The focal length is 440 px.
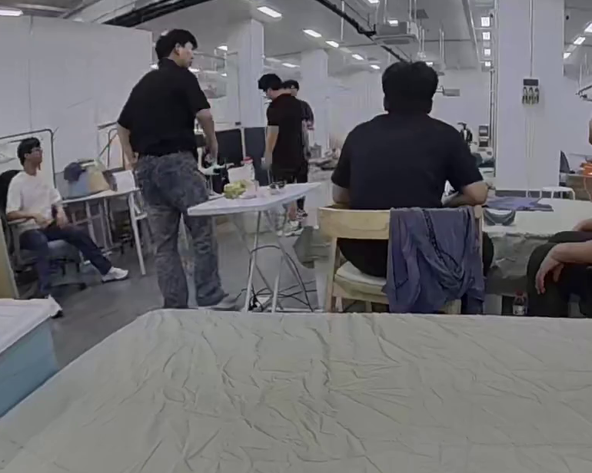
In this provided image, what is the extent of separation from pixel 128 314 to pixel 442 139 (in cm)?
244.2

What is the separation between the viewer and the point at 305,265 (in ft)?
7.985

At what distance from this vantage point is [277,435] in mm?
691

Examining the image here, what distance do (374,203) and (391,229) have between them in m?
0.183

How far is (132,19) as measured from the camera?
7.496 metres

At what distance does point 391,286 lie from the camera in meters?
1.323

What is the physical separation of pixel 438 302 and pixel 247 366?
69.8 cm

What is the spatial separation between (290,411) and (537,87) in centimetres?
633.4

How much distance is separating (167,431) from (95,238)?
4554 millimetres

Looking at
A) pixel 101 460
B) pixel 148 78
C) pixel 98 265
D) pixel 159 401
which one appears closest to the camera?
pixel 101 460

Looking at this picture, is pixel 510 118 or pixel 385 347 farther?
pixel 510 118

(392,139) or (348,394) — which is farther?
(392,139)

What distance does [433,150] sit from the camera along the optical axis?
56.31 inches

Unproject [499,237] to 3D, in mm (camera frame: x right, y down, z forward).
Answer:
(922, -10, 1854)

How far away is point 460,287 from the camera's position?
136.2cm

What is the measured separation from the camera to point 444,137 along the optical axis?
4.742ft

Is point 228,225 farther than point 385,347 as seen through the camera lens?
Yes

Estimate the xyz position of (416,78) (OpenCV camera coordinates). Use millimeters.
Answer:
(398, -584, 1504)

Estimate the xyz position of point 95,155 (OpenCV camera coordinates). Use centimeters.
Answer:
(-244.1, -99.1, 501.6)

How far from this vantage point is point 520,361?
0.775 metres

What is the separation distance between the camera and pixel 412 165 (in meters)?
1.433

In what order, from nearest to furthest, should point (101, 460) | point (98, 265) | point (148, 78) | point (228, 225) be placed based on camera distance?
point (101, 460), point (148, 78), point (98, 265), point (228, 225)

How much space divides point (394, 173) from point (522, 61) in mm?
5519
